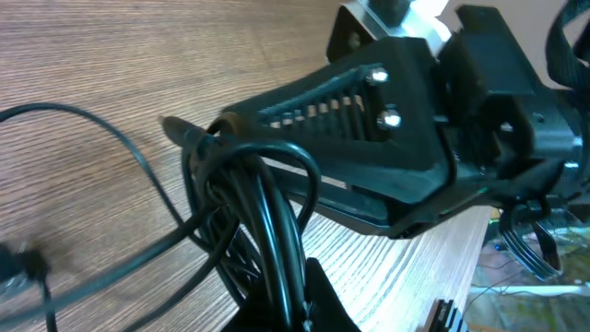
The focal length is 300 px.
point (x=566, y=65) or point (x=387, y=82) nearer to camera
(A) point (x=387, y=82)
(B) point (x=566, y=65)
(A)
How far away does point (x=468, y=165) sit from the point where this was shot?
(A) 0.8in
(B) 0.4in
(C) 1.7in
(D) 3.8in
(D)
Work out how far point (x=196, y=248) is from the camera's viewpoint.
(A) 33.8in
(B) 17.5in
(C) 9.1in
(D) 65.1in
(C)
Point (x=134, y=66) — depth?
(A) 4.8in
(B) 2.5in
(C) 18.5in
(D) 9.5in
(D)
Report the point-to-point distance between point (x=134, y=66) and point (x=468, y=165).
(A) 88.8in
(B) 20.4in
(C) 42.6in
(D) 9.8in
(D)
